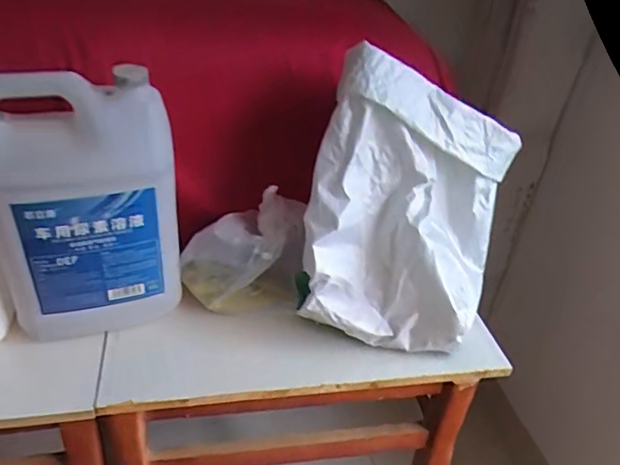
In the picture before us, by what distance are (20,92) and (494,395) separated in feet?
3.84

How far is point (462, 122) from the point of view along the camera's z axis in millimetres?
770

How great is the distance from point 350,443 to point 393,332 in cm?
21.8

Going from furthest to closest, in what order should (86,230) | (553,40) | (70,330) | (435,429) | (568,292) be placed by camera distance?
(568,292)
(553,40)
(435,429)
(70,330)
(86,230)

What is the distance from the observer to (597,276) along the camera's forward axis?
156.7 cm

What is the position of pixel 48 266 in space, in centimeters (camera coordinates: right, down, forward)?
(-32.9, 4.3, 67.6)

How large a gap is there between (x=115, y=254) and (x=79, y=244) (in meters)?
0.05

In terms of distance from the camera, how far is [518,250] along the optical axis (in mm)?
1529

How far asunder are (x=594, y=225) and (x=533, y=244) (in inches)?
6.56

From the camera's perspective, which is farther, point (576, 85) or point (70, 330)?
point (576, 85)

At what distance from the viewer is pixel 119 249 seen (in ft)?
2.28

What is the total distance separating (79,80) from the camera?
60.9 cm

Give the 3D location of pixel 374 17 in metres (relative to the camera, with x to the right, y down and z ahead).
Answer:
(0.108, -0.364, 0.907)

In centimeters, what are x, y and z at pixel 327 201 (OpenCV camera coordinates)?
(2.4, -4.3, 73.3)

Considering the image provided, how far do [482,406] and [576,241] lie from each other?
56.2 centimetres

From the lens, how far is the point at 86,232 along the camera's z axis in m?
0.66

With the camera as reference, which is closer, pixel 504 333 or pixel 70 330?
pixel 70 330

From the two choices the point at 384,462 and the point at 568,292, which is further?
the point at 568,292

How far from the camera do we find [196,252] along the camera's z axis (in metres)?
0.83

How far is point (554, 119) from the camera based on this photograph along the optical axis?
1296 millimetres

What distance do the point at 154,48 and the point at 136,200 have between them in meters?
0.18

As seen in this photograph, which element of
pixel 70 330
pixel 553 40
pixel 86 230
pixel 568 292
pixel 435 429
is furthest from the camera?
pixel 568 292

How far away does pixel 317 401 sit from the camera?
0.77m
